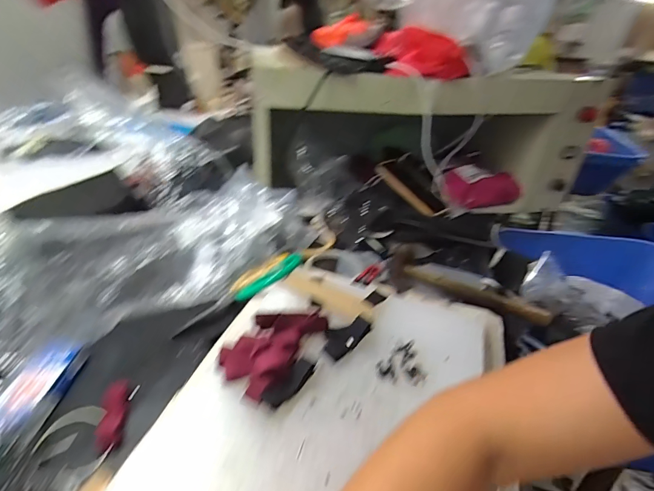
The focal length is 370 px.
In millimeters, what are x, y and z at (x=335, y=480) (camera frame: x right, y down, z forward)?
(6, 180, 287)

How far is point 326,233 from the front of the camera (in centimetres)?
68.0

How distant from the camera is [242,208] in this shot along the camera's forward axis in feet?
1.88

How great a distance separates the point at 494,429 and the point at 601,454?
0.177 ft

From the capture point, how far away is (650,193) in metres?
2.00

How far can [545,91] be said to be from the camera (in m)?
0.69

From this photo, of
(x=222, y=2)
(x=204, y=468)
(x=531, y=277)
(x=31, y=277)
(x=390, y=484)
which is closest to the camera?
(x=390, y=484)

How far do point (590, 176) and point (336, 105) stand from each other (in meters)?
1.16

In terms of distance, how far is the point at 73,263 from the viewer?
0.45 meters

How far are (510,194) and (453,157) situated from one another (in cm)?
14.4

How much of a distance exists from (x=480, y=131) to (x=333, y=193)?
1.069ft

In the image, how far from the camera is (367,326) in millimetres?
404

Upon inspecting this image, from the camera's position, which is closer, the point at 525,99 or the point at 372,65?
the point at 372,65

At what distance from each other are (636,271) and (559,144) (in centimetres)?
41.2

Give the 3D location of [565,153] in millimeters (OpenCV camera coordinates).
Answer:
(489, -189, 765)

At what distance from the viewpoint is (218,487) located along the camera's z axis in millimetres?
276

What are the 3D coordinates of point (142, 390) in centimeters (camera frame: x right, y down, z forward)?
(-19.8, 15.4, 39.9)

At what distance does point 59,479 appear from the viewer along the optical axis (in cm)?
31.5

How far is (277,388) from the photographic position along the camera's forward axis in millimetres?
337

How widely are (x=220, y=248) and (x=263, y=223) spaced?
8.1cm

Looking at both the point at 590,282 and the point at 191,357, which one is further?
the point at 590,282

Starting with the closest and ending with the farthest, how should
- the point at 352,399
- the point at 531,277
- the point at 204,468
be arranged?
the point at 204,468 → the point at 352,399 → the point at 531,277

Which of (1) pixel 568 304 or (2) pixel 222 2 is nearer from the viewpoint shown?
(1) pixel 568 304
